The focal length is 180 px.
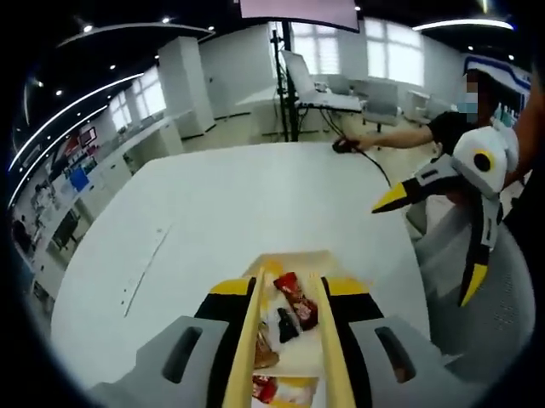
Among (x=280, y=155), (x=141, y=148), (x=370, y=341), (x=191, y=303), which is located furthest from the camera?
(x=141, y=148)

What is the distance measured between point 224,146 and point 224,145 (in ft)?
0.203

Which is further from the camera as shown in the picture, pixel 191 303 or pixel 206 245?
pixel 206 245

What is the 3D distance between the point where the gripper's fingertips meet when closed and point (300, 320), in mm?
141

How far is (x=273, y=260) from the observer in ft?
0.940

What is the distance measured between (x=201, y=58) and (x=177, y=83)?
45.06 inches

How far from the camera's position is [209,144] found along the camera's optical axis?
9.937 feet

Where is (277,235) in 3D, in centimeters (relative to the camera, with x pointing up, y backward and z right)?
(-6.8, -35.8, -1.7)

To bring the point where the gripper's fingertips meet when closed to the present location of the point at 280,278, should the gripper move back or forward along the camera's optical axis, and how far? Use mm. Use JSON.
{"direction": "forward", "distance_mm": 138}

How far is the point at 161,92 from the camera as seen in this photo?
314.0cm

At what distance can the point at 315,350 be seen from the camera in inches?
7.19

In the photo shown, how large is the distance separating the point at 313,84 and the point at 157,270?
3.359 feet

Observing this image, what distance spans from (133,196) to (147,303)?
54.6 centimetres

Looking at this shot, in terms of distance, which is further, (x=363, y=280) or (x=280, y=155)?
(x=280, y=155)

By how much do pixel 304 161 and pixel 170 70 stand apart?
4.328 m

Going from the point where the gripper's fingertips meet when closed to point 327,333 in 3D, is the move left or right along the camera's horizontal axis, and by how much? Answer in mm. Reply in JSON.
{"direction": "right", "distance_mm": 19}

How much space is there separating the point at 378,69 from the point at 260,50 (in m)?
2.836

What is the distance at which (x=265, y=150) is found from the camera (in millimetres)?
671

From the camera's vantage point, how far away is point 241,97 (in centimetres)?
388.2

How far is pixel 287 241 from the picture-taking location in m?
0.343

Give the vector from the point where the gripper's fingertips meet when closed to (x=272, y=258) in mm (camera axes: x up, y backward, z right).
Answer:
(-44, -162, -20)

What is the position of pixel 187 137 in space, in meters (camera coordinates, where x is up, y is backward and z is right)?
(1.550, -3.662, -2.346)

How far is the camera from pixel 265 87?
3680 millimetres

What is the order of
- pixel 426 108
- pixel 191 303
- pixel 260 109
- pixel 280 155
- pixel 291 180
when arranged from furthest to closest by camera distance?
pixel 426 108 → pixel 260 109 → pixel 280 155 → pixel 291 180 → pixel 191 303

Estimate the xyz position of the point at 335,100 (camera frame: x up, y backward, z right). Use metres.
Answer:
(0.456, -0.697, 0.226)

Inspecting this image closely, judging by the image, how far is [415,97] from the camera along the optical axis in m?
2.667

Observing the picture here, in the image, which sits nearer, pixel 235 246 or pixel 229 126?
pixel 235 246
